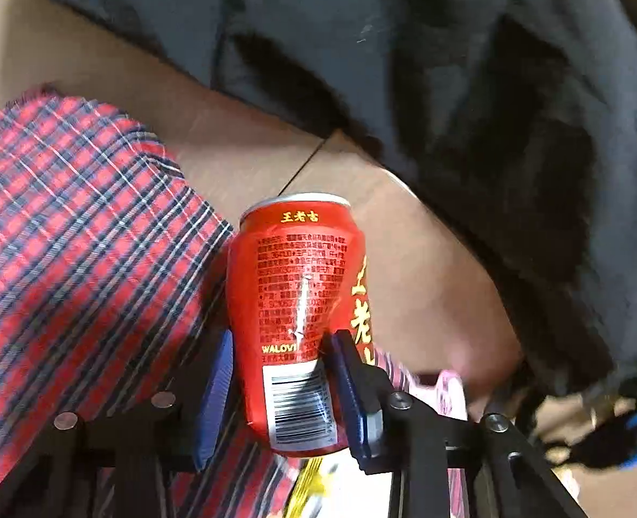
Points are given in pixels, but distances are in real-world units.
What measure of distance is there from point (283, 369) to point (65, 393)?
3.63 inches

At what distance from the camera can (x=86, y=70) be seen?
0.499 ft

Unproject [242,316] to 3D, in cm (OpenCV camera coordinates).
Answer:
(-2.7, 2.0, 11.5)

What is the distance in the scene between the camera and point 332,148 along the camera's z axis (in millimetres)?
159

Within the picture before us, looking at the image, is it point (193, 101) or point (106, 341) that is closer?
point (106, 341)

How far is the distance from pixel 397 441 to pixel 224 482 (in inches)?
3.76

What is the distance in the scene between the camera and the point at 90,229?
5.13 inches

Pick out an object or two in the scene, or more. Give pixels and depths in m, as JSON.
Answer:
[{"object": "red plaid cloth", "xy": [9, 274], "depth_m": 0.097}, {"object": "bare wooden table", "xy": [414, 263], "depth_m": 0.188}, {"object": "red drink can", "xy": [303, 317], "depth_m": 0.113}]

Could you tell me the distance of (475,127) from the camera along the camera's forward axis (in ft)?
0.410

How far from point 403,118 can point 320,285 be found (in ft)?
0.272

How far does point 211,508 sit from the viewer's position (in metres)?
0.109

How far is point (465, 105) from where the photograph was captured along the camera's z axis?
12.1 cm

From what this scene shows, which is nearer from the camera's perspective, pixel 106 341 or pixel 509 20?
pixel 509 20

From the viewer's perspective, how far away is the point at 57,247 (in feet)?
0.384

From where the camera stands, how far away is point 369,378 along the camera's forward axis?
9.0cm

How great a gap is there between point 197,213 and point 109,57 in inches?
4.63

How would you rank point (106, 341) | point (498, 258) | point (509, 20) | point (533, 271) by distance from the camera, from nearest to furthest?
point (509, 20) → point (106, 341) → point (533, 271) → point (498, 258)

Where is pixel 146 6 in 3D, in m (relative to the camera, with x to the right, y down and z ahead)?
(-0.067, -0.104, 0.092)
